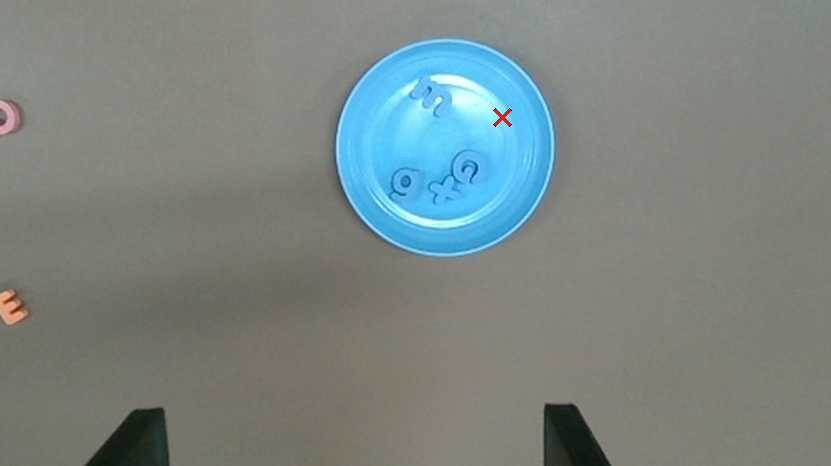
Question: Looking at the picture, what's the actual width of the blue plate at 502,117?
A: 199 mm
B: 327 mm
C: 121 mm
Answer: A

